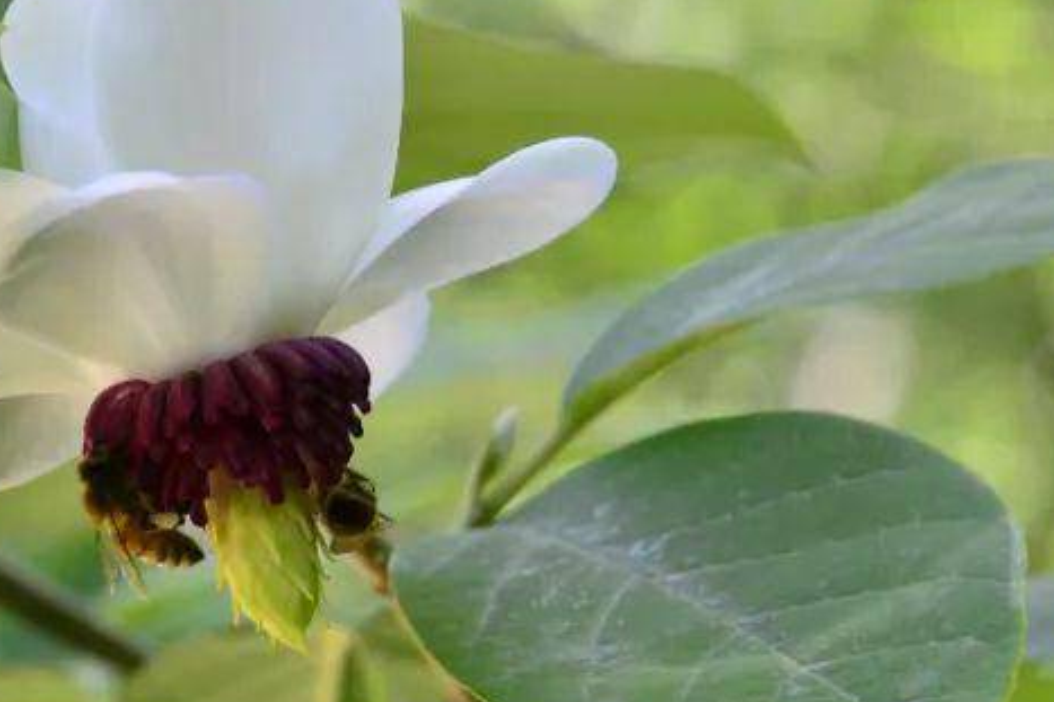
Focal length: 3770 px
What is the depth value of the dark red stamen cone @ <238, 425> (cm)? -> 30.0 cm
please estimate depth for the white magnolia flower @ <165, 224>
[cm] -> 28.5 cm
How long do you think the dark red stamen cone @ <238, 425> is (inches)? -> 0.9 in
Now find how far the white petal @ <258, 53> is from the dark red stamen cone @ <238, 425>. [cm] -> 3.0 cm
